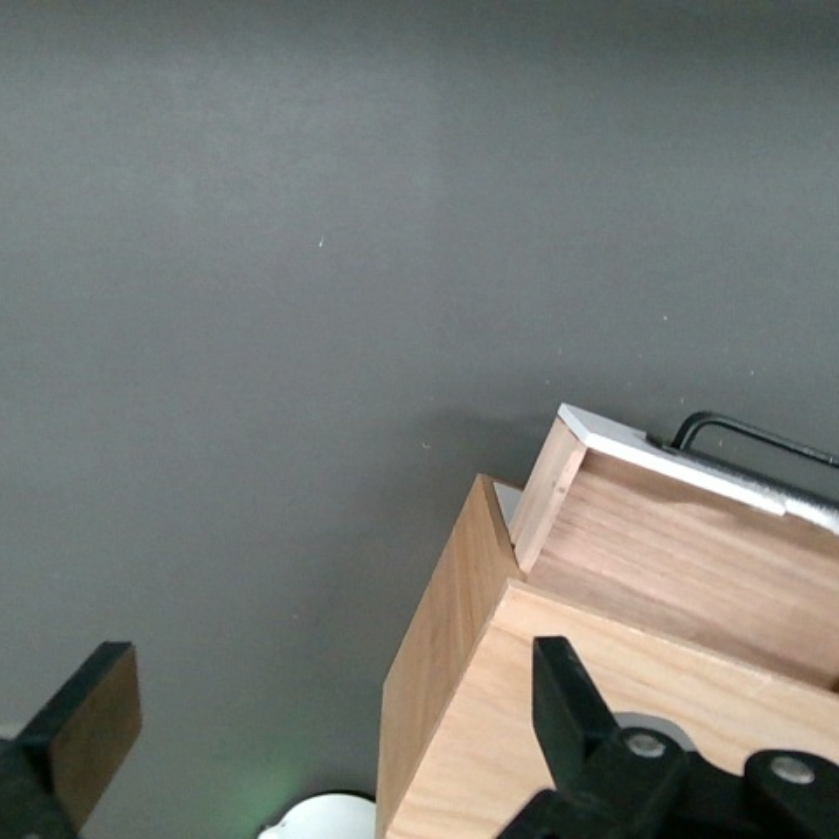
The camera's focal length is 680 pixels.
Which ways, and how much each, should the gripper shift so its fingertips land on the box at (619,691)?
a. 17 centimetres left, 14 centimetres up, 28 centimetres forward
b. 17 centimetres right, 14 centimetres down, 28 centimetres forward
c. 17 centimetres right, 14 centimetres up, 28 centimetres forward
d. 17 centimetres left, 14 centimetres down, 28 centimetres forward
b. 17 centimetres right, 14 centimetres down, 28 centimetres forward

